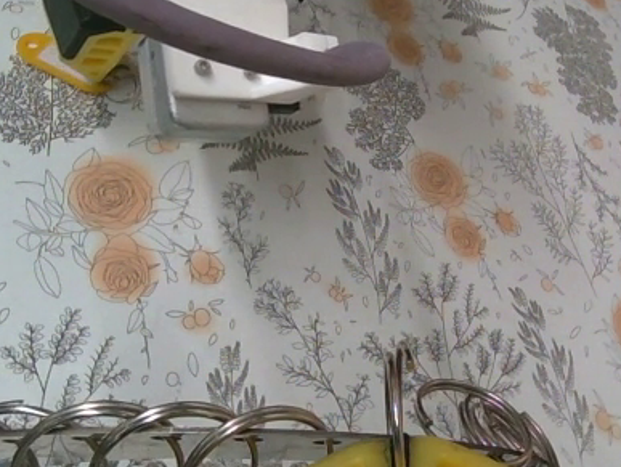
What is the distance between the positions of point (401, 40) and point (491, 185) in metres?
0.123

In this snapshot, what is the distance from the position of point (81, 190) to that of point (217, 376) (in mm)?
112

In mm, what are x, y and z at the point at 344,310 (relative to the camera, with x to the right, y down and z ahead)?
(19, 41, 336)

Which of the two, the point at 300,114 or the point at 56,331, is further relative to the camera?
the point at 300,114

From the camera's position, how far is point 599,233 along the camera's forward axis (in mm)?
429

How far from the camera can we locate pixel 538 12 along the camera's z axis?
1.700 feet

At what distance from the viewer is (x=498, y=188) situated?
0.413 metres

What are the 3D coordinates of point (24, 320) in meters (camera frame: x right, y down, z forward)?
(-0.121, 0.037, 0.285)

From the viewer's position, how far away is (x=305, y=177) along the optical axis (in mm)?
365

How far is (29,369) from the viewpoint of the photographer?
277 mm

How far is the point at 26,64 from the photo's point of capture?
336mm

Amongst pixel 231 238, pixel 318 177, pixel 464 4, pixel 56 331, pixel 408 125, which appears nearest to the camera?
pixel 56 331

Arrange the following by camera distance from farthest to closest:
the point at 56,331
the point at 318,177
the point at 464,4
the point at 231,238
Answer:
the point at 464,4, the point at 318,177, the point at 231,238, the point at 56,331

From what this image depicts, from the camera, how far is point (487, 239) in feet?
1.278

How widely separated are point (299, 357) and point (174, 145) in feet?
0.428

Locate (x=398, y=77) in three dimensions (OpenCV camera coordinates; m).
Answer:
(0.061, -0.106, 0.424)

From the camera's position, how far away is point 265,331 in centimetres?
31.7

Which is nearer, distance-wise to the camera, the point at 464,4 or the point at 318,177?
the point at 318,177

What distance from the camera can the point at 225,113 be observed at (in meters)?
0.233

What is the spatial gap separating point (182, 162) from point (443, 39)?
23.0 centimetres

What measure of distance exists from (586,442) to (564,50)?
324 millimetres

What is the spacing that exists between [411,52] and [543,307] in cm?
20.0
